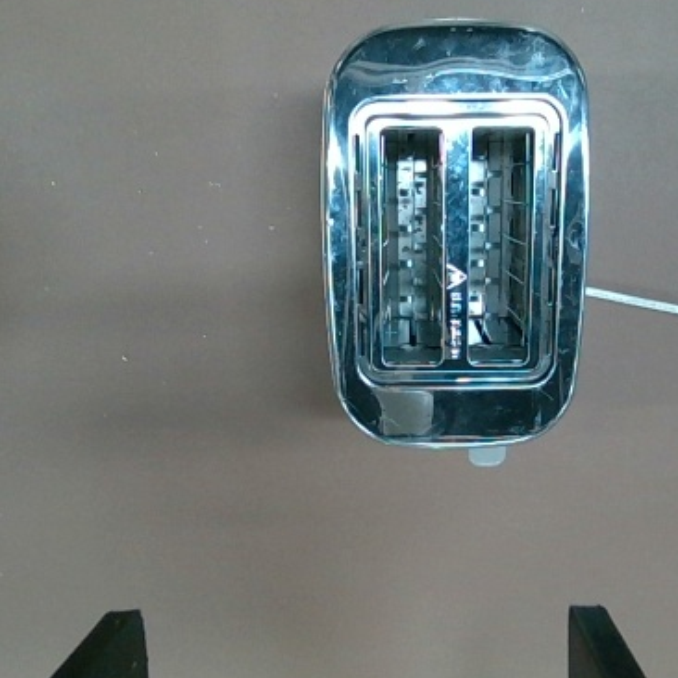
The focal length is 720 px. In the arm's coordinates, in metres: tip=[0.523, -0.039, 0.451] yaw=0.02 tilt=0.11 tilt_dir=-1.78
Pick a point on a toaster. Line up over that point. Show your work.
Toaster: at (454, 228)
Going straight down, the gripper lands at: (394, 352)
Offset right in the image ≈ 0.038 m
Offset up in the image ≈ 0.076 m
Image right, in the arm's axes = (cos(yaw), sin(yaw)) = (cos(0.02), sin(0.02)) = (1.000, 0.020)
Image up, in the arm's axes = (-sin(yaw), cos(yaw)) = (-0.020, 1.000)
Move = offset right * image right + offset up * image up = 0.038 * (1.000, 0.020) + 0.076 * (-0.020, 1.000) = (0.036, 0.077) m
Target = tip + move = (0.523, -0.039) + (0.036, 0.077) = (0.559, 0.038) m
Distance to move = sqrt(0.036^2 + 0.077^2) = 0.085 m
Lined up already (within 0.02 m)? 0.085 >= 0.02, so no
